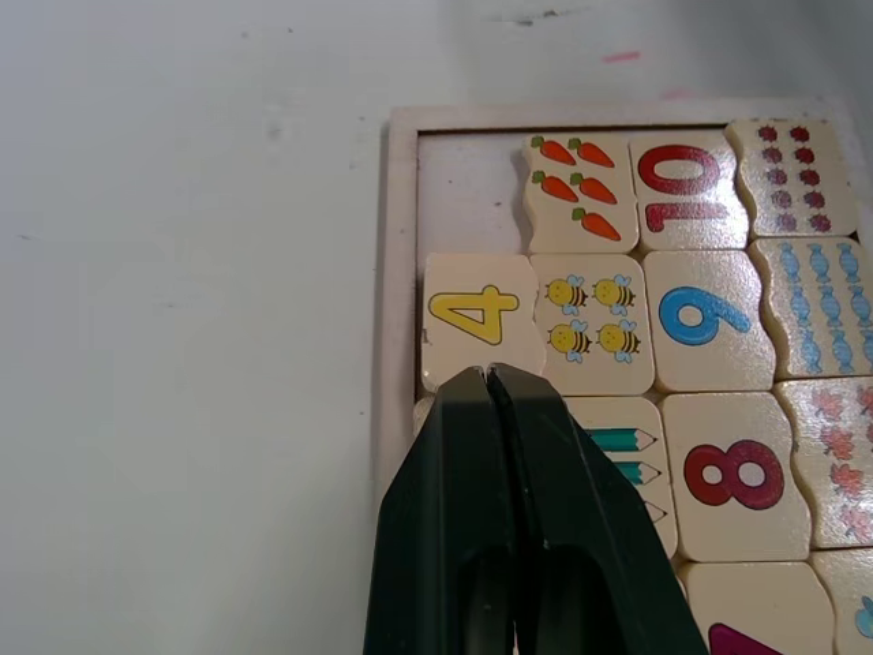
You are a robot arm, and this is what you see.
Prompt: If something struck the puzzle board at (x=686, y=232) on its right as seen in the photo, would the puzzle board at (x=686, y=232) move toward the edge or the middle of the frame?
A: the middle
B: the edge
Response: A

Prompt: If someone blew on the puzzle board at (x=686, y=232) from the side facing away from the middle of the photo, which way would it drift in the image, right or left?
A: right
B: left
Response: B

